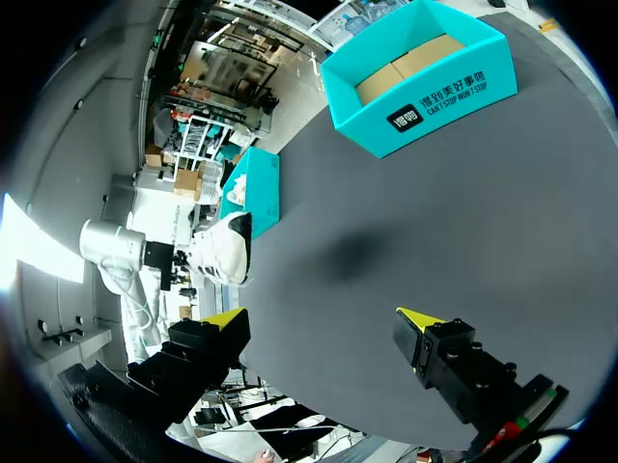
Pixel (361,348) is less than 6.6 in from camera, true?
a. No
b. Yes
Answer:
a
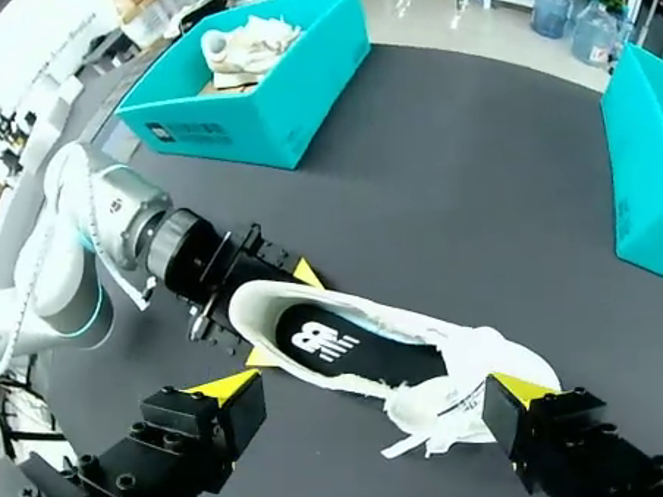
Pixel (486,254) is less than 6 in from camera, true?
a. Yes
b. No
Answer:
b
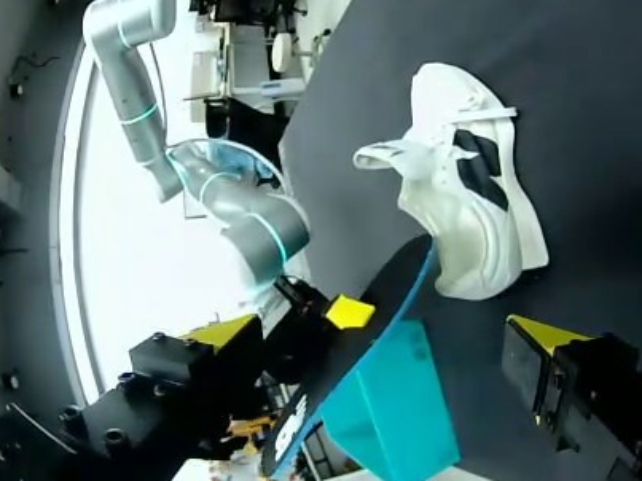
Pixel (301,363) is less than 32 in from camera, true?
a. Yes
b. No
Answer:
a
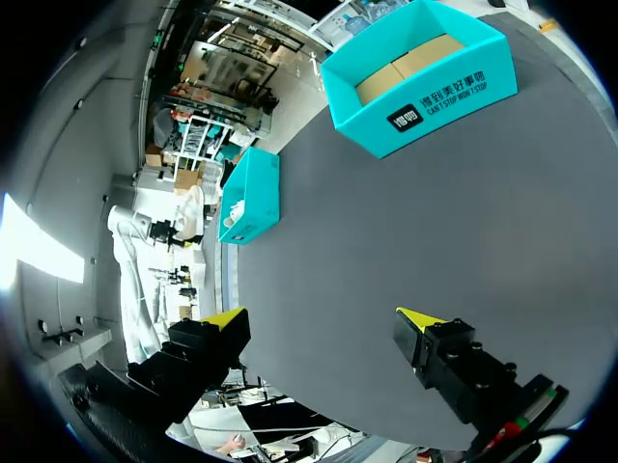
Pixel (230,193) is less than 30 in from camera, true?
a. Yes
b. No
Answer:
b
